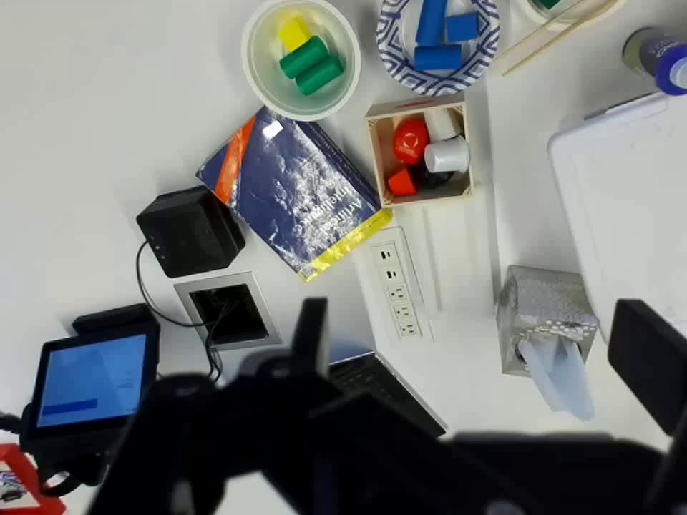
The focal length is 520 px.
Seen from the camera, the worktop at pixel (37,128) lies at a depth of 85.2 centimeters.
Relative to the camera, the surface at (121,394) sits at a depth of 92.6 centimeters.
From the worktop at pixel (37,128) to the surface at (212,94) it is 30.1 centimeters.
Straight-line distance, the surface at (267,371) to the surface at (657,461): 7.5 centimeters.
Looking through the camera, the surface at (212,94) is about 77.4 centimeters away.
